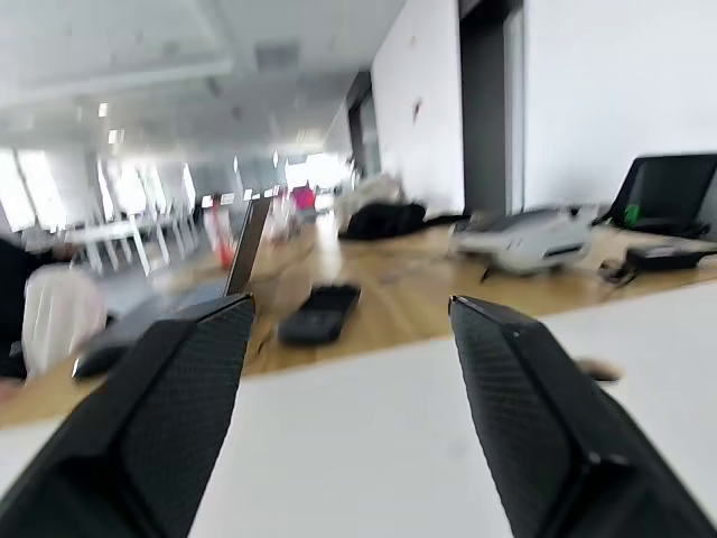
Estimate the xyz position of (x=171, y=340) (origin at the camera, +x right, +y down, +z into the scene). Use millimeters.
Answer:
(-37, 10, 66)

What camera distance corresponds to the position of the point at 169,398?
60 mm

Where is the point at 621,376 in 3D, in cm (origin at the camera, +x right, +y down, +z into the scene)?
(24.9, 8.4, 32.4)

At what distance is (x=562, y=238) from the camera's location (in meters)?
0.60

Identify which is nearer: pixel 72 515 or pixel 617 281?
pixel 72 515

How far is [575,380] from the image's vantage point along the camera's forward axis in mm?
58

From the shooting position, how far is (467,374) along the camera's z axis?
90 mm

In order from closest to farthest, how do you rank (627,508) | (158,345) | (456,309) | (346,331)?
(627,508), (158,345), (456,309), (346,331)

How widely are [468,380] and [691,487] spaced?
242 millimetres

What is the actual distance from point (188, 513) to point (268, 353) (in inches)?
16.67

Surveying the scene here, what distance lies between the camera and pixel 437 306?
0.55 meters

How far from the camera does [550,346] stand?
6.5 centimetres

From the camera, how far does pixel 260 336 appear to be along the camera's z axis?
0.53 m

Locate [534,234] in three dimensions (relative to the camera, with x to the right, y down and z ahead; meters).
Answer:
(0.307, -0.093, 0.597)

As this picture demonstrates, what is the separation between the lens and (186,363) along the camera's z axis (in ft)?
0.21

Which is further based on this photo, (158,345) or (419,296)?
(419,296)

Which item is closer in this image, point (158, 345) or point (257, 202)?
point (158, 345)

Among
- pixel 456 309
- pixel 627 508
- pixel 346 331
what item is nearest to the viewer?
pixel 627 508

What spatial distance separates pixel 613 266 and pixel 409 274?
0.37 meters

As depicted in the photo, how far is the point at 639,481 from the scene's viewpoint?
0.142 ft

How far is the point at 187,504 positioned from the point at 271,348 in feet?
1.45

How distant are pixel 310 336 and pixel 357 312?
0.442 feet

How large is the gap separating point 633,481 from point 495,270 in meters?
0.67
